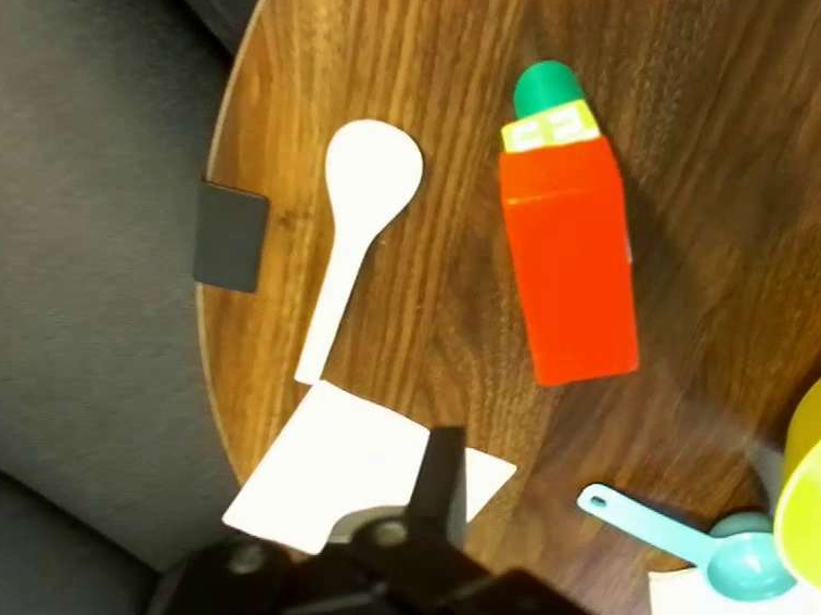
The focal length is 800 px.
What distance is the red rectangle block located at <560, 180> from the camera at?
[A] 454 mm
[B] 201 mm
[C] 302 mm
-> [B] 201 mm
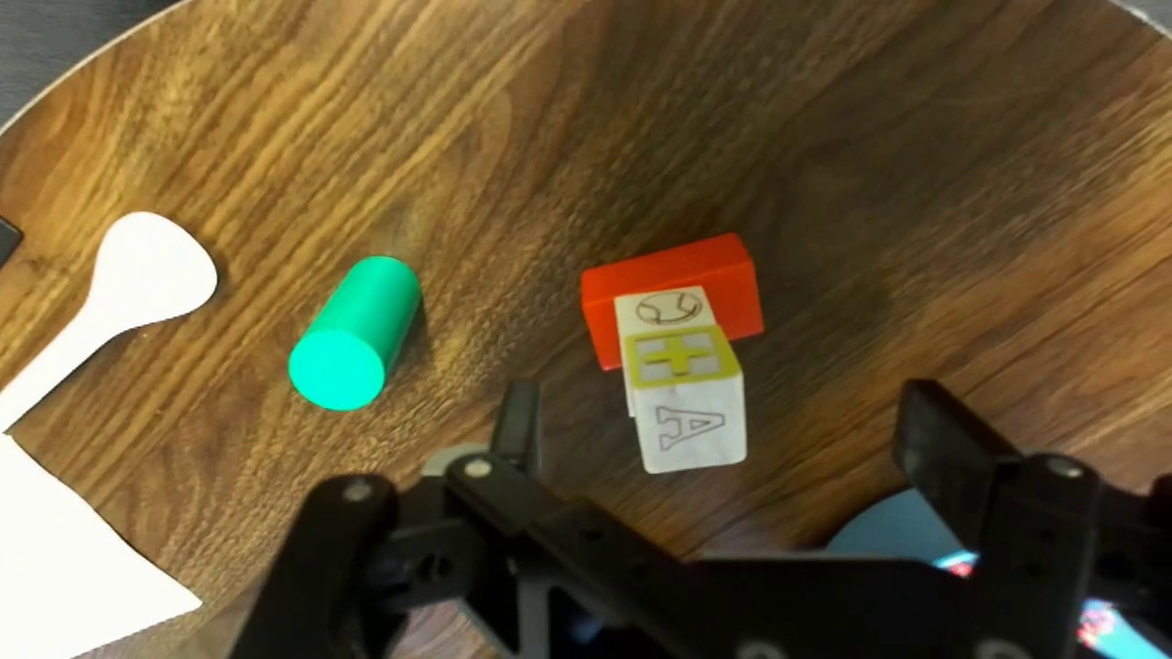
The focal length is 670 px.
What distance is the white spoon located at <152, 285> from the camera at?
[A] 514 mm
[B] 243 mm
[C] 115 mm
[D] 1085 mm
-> [B] 243 mm
